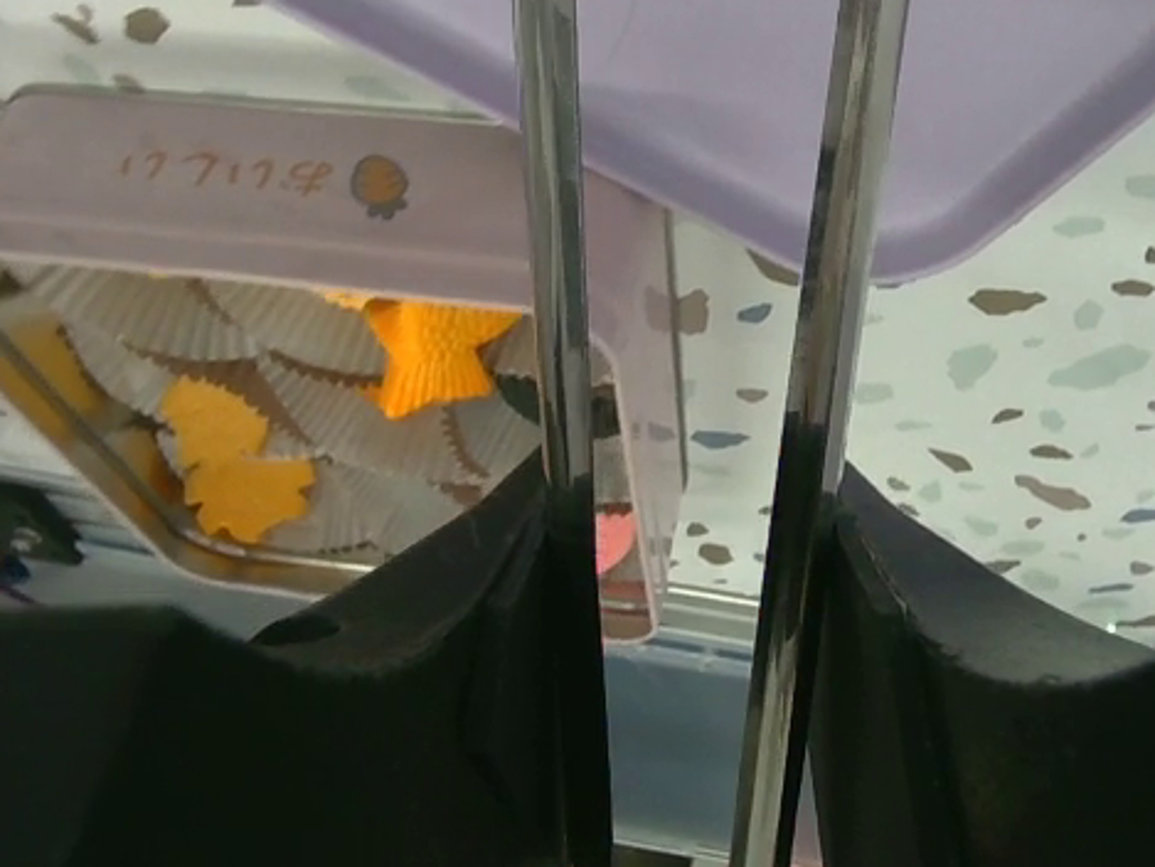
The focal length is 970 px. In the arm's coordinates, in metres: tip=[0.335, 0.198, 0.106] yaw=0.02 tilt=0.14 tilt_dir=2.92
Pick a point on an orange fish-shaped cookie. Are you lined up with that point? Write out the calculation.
Orange fish-shaped cookie: at (429, 341)
Going straight down, the gripper lands at: (754, 90)
Error right in the picture ~ -0.073 m
Error up in the picture ~ -0.055 m
Picture right, in the arm's axes = (cos(yaw), sin(yaw)) = (cos(0.02), sin(0.02)) = (1.000, 0.020)
Picture up, in the arm's axes = (-sin(yaw), cos(yaw)) = (-0.020, 1.000)
Move = error right * picture right + error up * picture up = -0.073 * (1.000, 0.020) + (-0.055) * (-0.020, 1.000) = (-0.072, -0.056) m
Target = tip + move = (0.335, 0.198) + (-0.072, -0.056) = (0.263, 0.142) m
Distance to move = sqrt((-0.072)**2 + (-0.056)**2) = 0.091 m
Lined up (within 0.02 m)? 0.091 >= 0.02, so no
